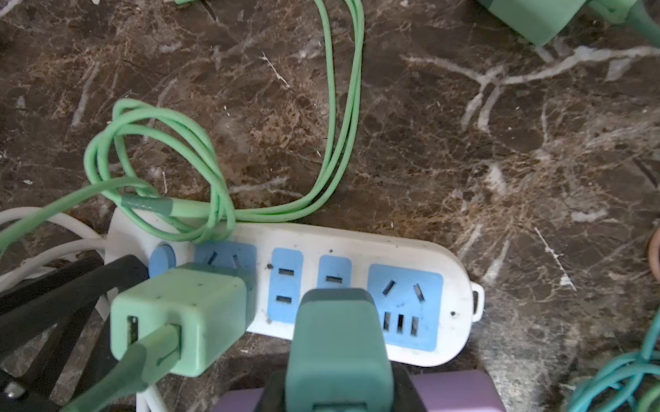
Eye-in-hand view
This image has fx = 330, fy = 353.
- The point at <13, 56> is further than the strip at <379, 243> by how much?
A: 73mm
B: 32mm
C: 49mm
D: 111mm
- A
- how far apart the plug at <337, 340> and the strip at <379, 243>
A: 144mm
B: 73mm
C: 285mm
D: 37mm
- B
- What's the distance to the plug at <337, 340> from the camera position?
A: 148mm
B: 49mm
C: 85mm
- C
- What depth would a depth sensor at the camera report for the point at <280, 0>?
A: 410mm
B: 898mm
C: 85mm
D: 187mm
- D
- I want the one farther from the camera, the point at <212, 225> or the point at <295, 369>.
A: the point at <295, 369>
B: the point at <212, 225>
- B
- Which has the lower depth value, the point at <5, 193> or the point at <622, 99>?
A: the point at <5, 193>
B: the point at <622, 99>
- B
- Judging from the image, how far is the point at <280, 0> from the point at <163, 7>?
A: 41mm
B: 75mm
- B
